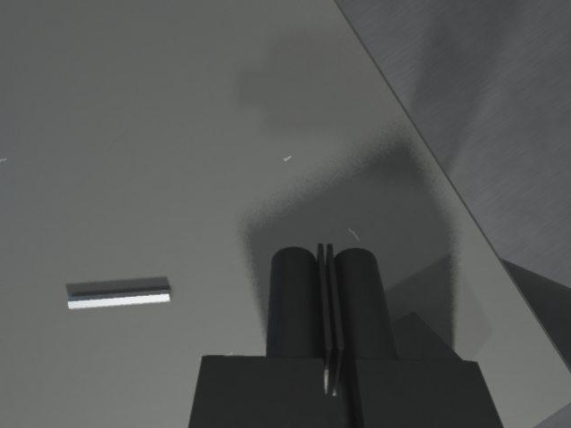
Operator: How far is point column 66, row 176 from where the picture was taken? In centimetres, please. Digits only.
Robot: 21.3
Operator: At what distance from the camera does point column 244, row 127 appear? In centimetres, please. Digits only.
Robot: 21.6
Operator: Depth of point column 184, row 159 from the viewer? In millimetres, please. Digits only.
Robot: 216
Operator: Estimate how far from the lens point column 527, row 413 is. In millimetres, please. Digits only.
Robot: 249
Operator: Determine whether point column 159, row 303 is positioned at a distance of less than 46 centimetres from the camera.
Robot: Yes
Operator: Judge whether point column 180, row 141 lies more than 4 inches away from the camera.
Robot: Yes
